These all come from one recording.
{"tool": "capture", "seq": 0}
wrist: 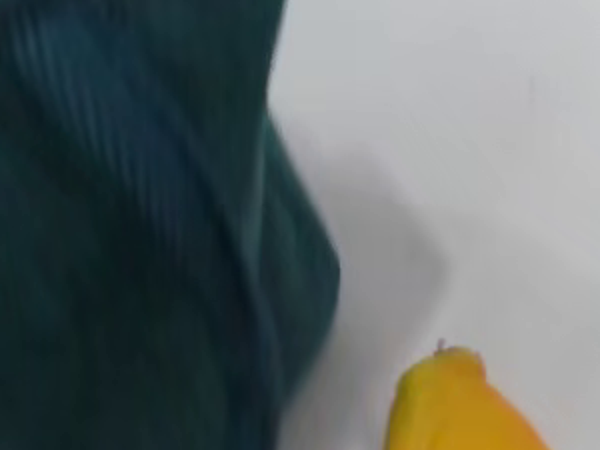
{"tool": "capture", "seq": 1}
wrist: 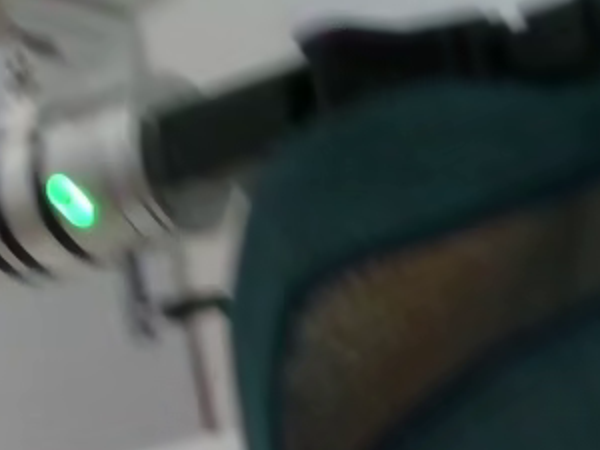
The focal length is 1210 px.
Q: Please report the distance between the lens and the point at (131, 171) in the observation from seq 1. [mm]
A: Around 398mm.
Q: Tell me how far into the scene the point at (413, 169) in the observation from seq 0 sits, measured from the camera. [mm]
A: Around 399mm.
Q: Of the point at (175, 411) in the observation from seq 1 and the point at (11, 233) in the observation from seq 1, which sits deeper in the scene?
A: The point at (175, 411) in the observation from seq 1.
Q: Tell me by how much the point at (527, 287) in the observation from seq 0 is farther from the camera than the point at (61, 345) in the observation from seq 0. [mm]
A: Around 133mm.
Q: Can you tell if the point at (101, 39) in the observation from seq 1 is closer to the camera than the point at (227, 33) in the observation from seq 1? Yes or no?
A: Yes.
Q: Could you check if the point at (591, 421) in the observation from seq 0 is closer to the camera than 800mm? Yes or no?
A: Yes.
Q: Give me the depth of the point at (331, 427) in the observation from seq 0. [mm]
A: Around 340mm.
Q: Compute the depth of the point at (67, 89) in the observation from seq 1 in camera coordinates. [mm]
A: Around 436mm.
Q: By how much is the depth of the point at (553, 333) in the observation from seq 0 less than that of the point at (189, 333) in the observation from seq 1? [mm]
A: 1222mm.
